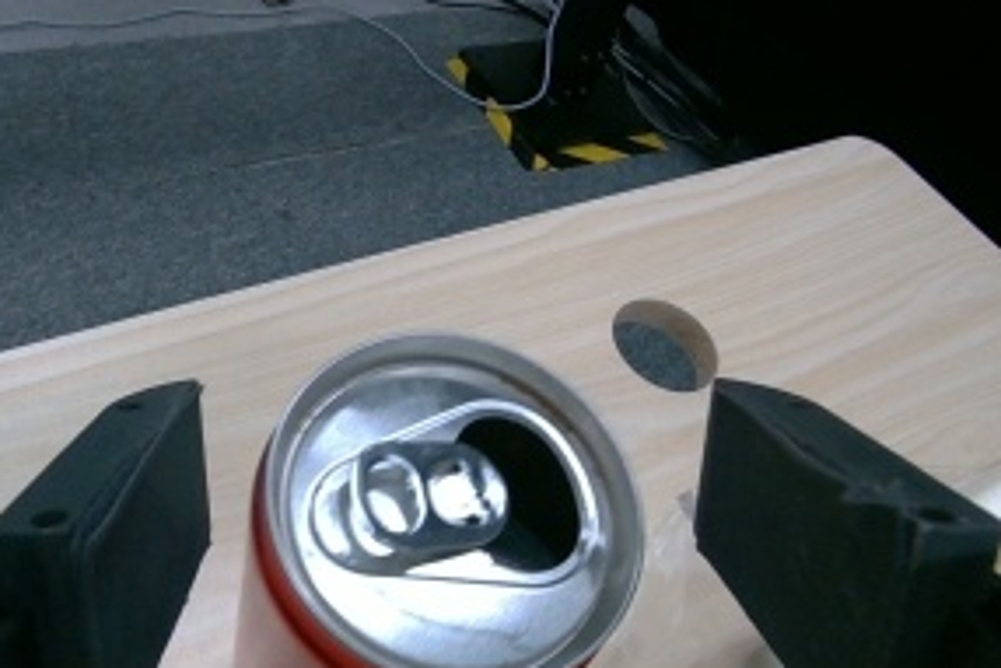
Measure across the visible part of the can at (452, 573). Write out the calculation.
Physical span ≈ 5.3 cm
Endpoints: (249, 549), (632, 595)
Apparent span = √((632 - 249)² + (595 - 549)²) = 386 px
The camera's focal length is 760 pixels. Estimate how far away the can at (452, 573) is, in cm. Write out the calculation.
Distance from the camera = focal length · physical span / apparent span = 760 · 5.3 / 386 = 10.4 cm
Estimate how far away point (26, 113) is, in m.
1.202
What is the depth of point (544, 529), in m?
0.108
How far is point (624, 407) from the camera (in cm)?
30.7
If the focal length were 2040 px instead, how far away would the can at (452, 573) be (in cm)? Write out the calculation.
Distance from the camera = focal length · physical span / apparent span = 2040 · 5.3 / 386 = 28.0 cm
